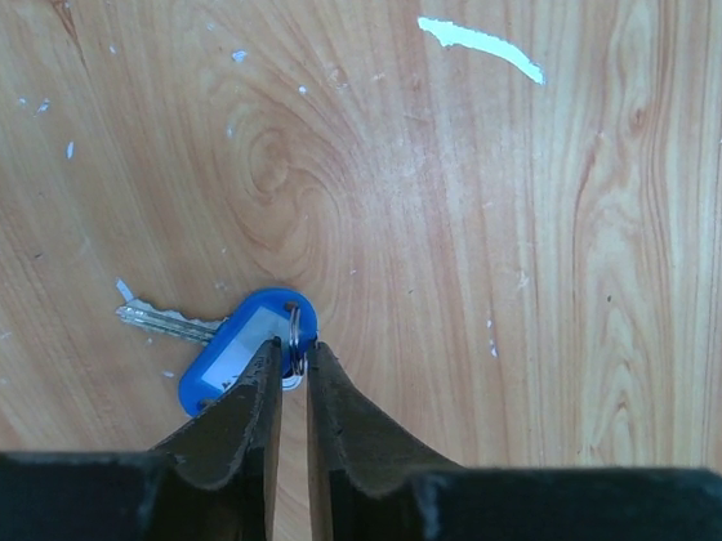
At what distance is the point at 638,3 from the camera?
137mm

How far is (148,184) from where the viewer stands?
13.1 cm

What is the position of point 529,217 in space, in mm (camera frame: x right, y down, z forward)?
(44, -14, 152)

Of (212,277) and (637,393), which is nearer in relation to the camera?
(212,277)

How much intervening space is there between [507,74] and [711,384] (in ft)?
0.396

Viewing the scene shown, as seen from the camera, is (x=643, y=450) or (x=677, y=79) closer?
(x=677, y=79)

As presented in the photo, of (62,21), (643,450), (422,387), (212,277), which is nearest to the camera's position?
(62,21)

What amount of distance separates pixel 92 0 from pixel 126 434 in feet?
0.376

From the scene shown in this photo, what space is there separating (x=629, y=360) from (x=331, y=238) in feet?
0.328

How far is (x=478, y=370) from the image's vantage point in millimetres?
168

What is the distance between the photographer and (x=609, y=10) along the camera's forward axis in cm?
13.7

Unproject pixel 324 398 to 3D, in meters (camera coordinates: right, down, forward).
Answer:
(-0.007, 0.024, 0.101)

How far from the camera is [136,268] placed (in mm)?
138

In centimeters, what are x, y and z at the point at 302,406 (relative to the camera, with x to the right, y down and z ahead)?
(-1.8, 4.0, 16.2)

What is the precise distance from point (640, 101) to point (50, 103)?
141mm

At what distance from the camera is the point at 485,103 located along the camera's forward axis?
0.457ft

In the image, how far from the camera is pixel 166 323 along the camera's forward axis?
145 millimetres

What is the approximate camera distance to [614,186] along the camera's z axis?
0.503 ft

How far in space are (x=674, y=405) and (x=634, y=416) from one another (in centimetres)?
1.3

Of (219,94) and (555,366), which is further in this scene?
(555,366)

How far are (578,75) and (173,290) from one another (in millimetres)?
114

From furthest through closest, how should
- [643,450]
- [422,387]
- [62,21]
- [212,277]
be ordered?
1. [643,450]
2. [422,387]
3. [212,277]
4. [62,21]

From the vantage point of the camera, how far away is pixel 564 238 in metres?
0.157
